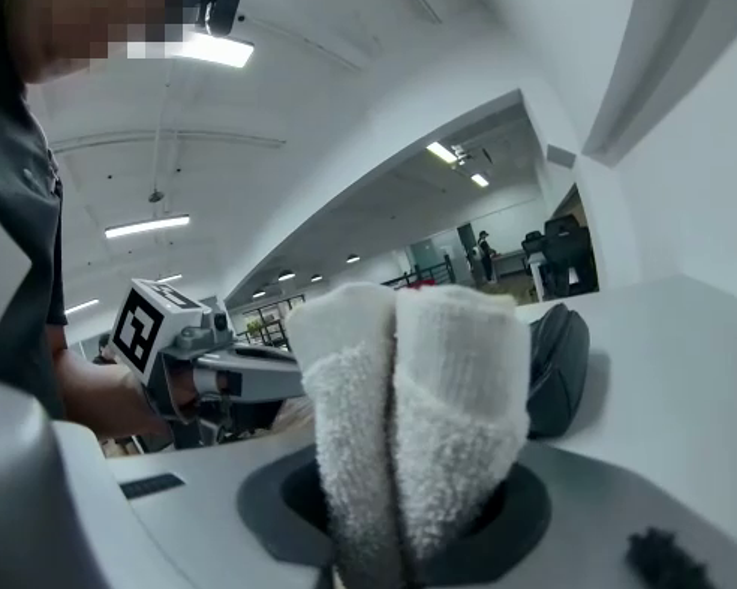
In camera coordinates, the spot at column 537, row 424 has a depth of 0.7ft.
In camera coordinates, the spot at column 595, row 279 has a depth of 5.1ft.
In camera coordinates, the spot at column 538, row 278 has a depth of 7.8ft.
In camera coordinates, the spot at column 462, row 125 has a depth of 5.2ft.
